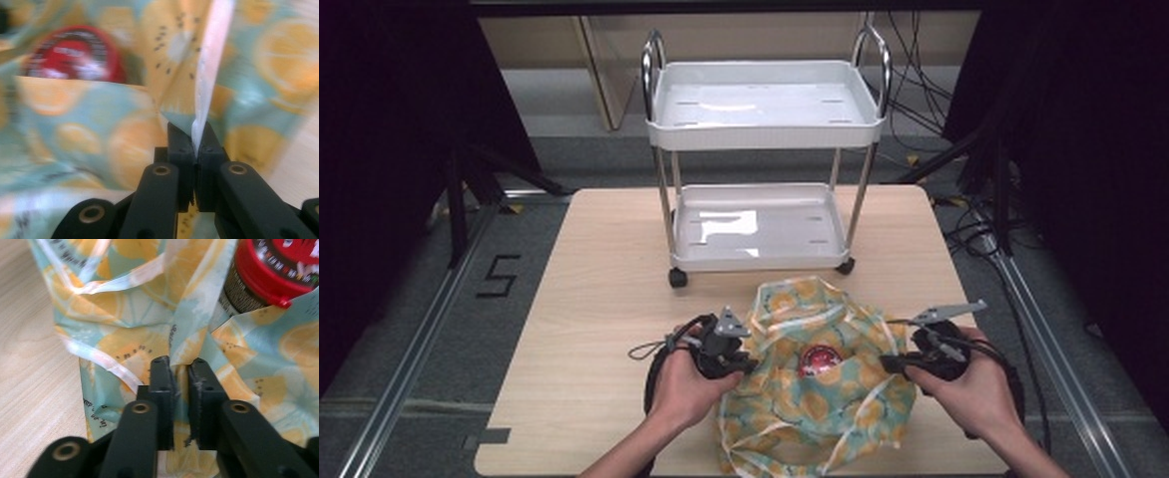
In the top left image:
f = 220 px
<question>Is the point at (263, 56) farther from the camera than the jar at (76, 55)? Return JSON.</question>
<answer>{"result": true}</answer>
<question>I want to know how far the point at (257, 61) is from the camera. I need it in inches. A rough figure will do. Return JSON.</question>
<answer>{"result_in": 7}</answer>
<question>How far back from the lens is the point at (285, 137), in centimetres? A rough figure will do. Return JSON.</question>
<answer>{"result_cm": 16}</answer>
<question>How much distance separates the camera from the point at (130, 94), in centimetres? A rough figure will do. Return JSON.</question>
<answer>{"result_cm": 11}</answer>
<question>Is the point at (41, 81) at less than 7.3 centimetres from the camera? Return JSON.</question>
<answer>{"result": false}</answer>
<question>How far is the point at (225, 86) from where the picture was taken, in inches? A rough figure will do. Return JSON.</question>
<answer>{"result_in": 7}</answer>
